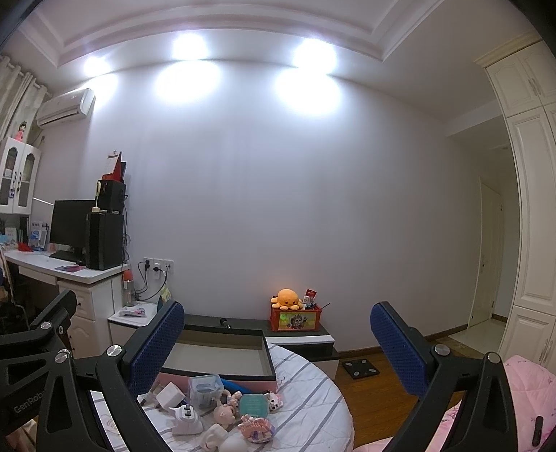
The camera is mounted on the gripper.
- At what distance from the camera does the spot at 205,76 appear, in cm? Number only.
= 150.8
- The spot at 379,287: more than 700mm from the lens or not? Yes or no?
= Yes.
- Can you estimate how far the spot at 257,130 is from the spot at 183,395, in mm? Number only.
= 1649
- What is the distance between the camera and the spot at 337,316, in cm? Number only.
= 166.7
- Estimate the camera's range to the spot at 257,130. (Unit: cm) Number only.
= 157.8
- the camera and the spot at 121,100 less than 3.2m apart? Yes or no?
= Yes.
